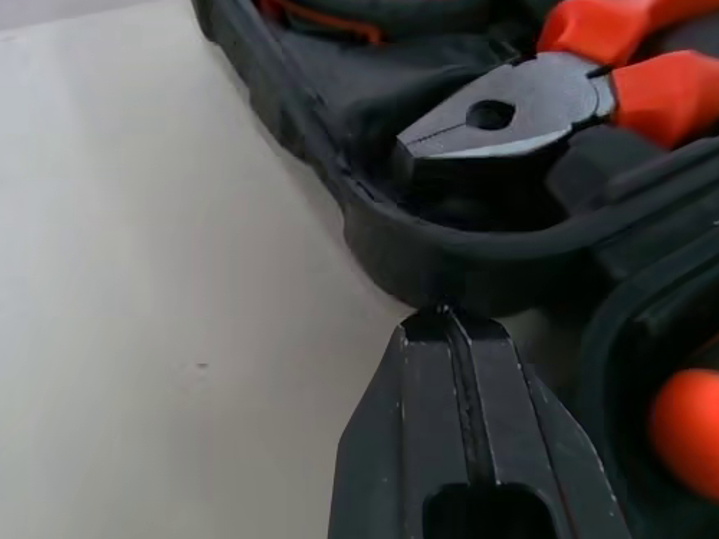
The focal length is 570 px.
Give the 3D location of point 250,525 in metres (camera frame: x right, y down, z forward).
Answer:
(-0.017, 0.041, 0.092)

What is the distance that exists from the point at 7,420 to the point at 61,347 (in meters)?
0.016

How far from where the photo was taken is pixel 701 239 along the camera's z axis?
9.4 cm

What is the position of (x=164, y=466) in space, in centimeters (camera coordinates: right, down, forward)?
(-3.3, 3.4, 9.8)

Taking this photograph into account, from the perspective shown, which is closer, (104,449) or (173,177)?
(104,449)

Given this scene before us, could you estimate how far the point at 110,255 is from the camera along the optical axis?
0.411ft

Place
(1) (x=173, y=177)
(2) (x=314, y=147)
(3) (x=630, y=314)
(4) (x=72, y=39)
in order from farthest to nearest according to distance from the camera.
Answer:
(4) (x=72, y=39) > (1) (x=173, y=177) > (2) (x=314, y=147) > (3) (x=630, y=314)

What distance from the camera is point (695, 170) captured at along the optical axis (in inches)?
4.01

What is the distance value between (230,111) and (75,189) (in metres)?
0.043

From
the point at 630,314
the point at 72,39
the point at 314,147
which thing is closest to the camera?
the point at 630,314

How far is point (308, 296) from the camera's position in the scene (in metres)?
0.119

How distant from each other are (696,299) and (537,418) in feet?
0.134

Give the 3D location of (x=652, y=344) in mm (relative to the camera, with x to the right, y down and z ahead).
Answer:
(44, 11, 83)

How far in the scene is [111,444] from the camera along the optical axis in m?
0.100

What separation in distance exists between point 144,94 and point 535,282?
11.8cm

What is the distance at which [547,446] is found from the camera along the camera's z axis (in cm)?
6.0

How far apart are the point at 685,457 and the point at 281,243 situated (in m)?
0.088

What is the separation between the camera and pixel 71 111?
153mm

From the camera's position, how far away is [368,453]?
2.39 inches

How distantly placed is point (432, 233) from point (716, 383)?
4.8 cm

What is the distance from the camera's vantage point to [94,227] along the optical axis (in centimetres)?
13.0

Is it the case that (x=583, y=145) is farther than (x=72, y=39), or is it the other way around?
(x=72, y=39)

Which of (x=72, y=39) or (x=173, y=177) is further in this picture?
(x=72, y=39)
